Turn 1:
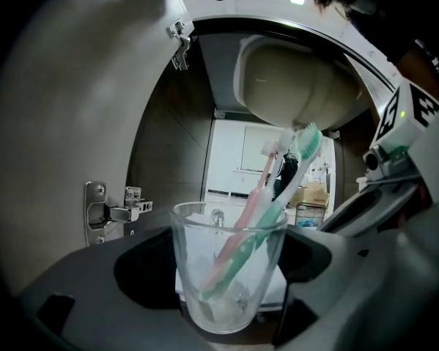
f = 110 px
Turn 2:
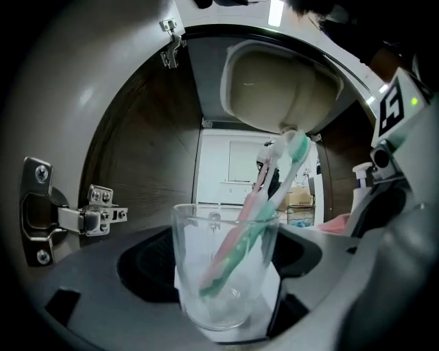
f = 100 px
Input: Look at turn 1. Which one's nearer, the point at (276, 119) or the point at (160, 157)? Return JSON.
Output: {"value": "point at (160, 157)"}
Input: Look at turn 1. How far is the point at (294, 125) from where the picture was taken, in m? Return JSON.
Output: {"value_m": 0.33}
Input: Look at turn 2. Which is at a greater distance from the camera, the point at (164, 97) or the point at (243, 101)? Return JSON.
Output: {"value": "point at (243, 101)"}
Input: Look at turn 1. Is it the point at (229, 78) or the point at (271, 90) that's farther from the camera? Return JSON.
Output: {"value": "point at (229, 78)"}
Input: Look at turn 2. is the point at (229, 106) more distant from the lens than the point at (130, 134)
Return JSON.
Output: {"value": true}
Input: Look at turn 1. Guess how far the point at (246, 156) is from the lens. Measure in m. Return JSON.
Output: {"value_m": 3.77}
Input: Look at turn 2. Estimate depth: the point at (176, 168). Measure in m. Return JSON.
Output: {"value_m": 0.26}
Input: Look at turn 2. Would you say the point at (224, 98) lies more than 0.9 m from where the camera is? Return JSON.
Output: {"value": false}
